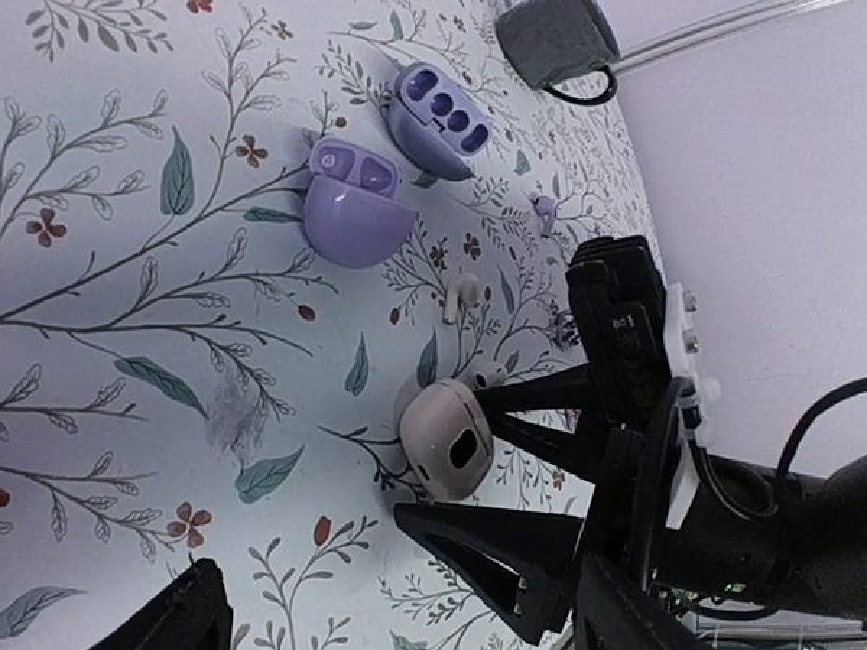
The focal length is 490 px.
Q: you need to point at the dark grey mug at column 554, row 42 - up or down in your camera picture?
A: Up.
Q: In the direction the gripper is pointing, how far off is the dark grey mug at column 554, row 42?
A: Roughly 36.3 centimetres.
Q: can u tell if the dark grey mug at column 554, row 42 is left or right of gripper
A: Right.
